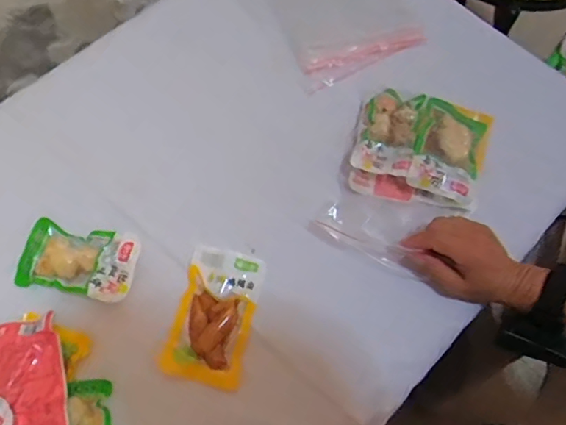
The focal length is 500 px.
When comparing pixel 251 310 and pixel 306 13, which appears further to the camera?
pixel 306 13

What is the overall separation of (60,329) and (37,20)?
0.516 m

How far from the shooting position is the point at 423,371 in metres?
0.519

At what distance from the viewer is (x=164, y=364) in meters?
0.490

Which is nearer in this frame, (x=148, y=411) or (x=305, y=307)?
(x=148, y=411)

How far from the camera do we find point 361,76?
0.673 m

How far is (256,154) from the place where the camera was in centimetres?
59.6

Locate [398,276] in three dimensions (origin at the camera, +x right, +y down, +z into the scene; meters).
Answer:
(0.127, 0.070, 0.556)

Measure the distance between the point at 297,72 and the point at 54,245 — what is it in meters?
0.363

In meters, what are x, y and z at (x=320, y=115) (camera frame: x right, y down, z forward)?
(0.047, -0.122, 0.631)

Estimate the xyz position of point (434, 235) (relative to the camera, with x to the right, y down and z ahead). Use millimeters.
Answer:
(152, 23, 507)

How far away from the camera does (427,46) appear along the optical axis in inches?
26.68

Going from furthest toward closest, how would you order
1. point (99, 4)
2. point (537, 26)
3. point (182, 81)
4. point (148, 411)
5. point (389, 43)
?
point (537, 26), point (99, 4), point (389, 43), point (182, 81), point (148, 411)

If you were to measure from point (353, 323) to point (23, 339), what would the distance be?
0.329m

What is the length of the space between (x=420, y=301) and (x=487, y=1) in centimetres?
55.9

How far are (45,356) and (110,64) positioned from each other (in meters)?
0.344

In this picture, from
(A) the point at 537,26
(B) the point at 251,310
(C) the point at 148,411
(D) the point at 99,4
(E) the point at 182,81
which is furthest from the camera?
(A) the point at 537,26

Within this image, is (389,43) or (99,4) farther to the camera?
(99,4)

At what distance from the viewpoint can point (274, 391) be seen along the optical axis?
49.6 centimetres

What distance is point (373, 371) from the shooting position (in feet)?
1.692

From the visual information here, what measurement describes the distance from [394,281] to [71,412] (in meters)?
0.346

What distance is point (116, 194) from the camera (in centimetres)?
57.2

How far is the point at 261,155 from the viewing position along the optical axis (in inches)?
23.43
